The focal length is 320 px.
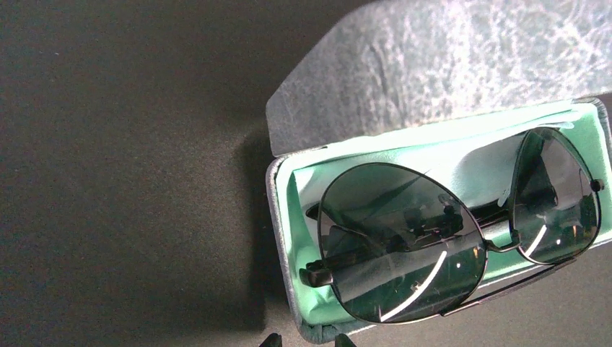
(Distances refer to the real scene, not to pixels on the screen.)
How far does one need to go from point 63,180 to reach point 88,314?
42 millimetres

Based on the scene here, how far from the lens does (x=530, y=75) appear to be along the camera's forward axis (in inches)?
1.66

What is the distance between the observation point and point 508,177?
0.416 feet

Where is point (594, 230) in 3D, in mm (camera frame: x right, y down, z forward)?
(115, 22, 125)

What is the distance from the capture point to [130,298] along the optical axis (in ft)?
0.327

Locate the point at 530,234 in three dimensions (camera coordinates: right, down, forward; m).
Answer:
(0.084, 0.022, 0.117)

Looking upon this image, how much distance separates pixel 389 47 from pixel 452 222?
3.27 inches

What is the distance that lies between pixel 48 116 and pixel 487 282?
0.155m

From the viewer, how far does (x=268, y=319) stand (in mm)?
116

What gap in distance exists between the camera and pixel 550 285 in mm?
174

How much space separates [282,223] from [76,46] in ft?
0.273

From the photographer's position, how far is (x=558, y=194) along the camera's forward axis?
12.3 centimetres

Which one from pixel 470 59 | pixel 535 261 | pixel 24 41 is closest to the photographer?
pixel 470 59

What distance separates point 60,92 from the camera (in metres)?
0.093

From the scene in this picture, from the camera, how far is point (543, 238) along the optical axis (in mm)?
118

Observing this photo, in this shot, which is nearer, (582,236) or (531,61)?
(531,61)

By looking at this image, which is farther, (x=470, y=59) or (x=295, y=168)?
(x=295, y=168)

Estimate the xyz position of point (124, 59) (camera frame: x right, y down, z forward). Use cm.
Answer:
(-5.8, -3.7, 9.9)

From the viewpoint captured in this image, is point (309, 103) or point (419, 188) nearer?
point (309, 103)

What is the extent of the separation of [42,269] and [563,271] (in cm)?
24.2

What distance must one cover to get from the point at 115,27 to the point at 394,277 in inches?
4.65

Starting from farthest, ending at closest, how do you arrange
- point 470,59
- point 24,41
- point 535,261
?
point 535,261 → point 24,41 → point 470,59

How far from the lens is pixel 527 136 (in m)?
0.128
